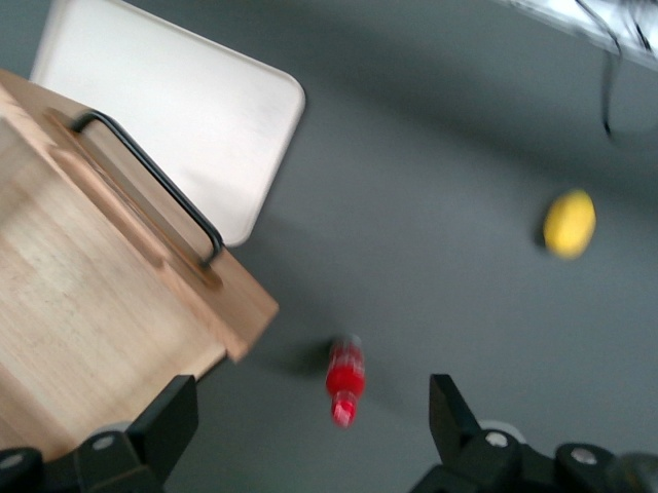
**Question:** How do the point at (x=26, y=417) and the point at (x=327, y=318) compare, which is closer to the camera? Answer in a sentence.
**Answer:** The point at (x=26, y=417) is closer to the camera.

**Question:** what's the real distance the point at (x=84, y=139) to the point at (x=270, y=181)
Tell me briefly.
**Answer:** About 12 in, straight-line.

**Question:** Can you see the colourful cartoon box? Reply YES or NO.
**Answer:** NO.

